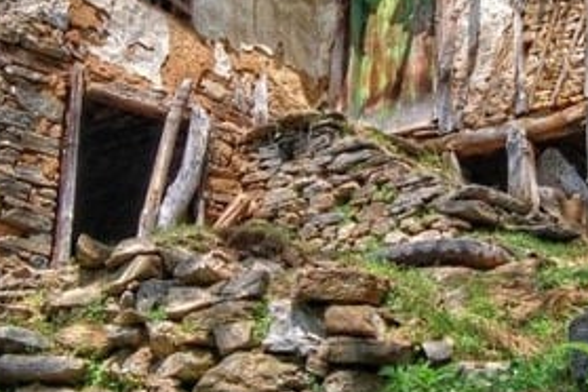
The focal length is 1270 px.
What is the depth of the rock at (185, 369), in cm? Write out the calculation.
Edge pixels: (158, 366), (213, 366)
Physical size ≈ 31.3 cm
Size in the image = 213 - 158 = 55 px
Depth = focal length · physical size / size in the image = 1270 · 31.3 / 55 = 722.7 cm
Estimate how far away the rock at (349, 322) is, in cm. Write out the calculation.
Edge pixels: (321, 319), (386, 324)
Physical size ≈ 36.6 cm
Size in the image = √((386 - 321)² + (324 - 319)²) = 65 px
Depth = focal length · physical size / size in the image = 1270 · 36.6 / 65 = 715.1 cm
